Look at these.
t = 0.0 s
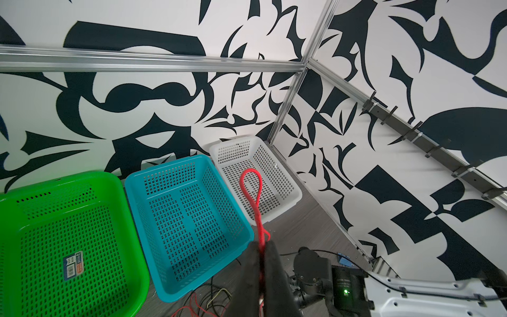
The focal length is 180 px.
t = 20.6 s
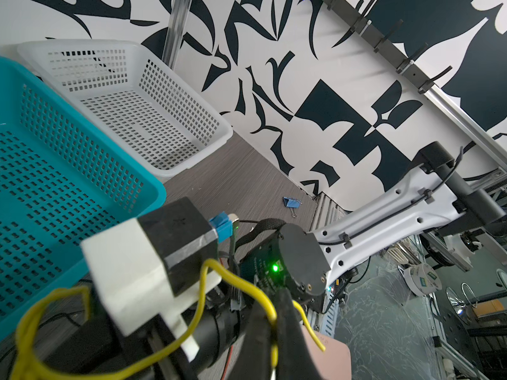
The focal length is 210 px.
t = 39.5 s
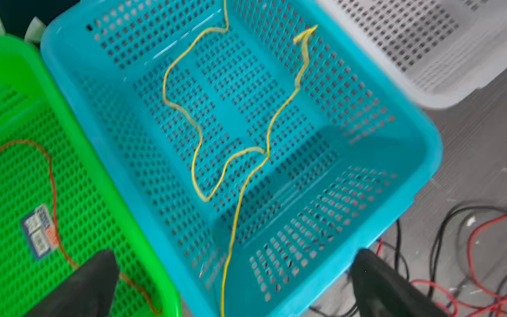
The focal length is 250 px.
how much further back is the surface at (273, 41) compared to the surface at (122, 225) 103 millimetres
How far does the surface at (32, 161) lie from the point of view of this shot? 300 millimetres
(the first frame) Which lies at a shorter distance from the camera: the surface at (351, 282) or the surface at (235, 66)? The surface at (351, 282)
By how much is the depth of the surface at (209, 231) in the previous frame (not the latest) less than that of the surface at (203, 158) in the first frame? 562 millimetres
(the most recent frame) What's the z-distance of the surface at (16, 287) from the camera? 284 millimetres
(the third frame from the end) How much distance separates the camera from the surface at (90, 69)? 356 millimetres
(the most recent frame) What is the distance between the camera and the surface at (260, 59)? 344 millimetres
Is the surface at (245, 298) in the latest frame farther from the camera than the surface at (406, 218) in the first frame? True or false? False
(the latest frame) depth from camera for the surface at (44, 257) 289 millimetres
